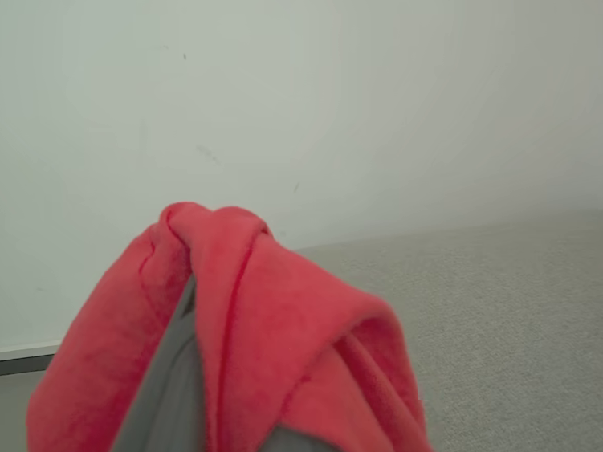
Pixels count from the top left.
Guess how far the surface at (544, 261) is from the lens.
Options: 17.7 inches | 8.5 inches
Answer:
17.7 inches
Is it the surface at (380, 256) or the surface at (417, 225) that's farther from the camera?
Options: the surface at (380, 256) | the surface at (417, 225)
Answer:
the surface at (417, 225)
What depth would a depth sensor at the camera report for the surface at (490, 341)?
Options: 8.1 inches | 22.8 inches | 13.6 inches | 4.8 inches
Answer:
13.6 inches
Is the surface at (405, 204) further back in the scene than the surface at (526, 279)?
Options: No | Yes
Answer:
Yes
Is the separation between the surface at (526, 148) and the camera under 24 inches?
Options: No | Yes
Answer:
No
